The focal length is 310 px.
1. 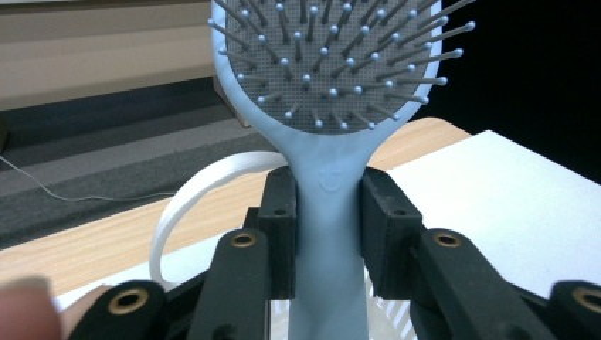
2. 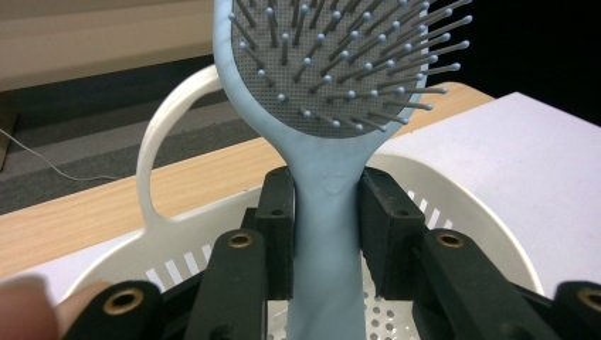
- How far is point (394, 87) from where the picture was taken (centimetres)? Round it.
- 9 cm
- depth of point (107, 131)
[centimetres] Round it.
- 152 cm
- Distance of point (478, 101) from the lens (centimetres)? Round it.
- 45 cm
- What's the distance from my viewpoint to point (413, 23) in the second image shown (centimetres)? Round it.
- 8 cm
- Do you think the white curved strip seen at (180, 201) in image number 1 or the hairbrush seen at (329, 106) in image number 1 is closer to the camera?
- The hairbrush
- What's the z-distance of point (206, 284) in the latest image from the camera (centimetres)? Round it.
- 6 cm
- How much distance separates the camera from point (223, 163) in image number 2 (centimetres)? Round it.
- 34 cm
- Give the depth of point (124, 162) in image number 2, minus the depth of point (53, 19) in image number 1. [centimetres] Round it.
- 26 cm
